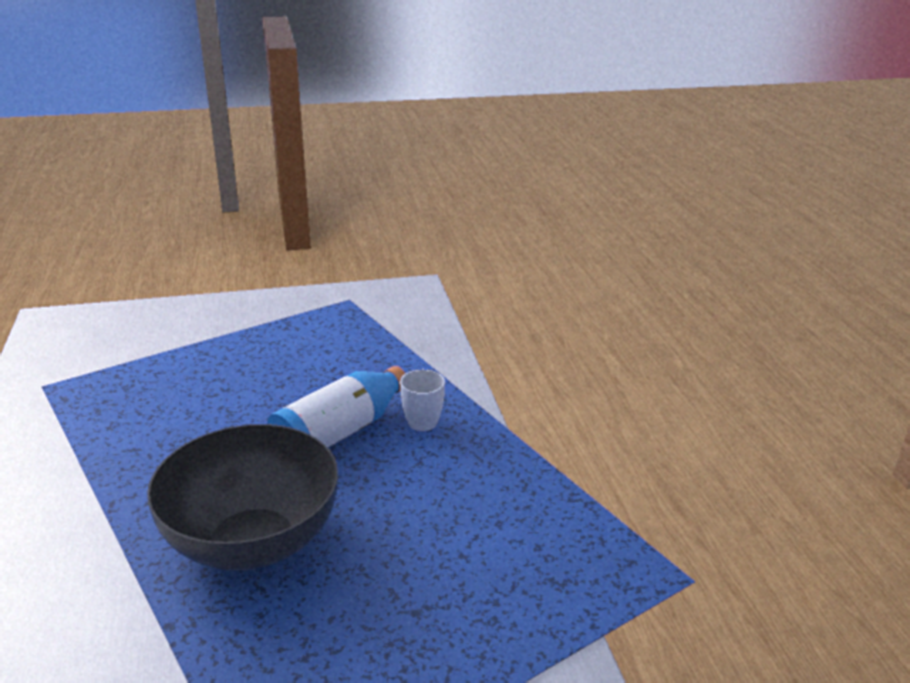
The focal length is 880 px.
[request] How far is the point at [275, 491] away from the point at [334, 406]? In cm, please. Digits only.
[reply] 11.4
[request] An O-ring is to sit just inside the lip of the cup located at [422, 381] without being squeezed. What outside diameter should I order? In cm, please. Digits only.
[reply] 4.7
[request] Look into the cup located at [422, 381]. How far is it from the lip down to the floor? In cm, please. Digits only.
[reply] 5.5
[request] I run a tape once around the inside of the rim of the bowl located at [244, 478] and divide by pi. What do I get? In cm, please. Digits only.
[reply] 16.7
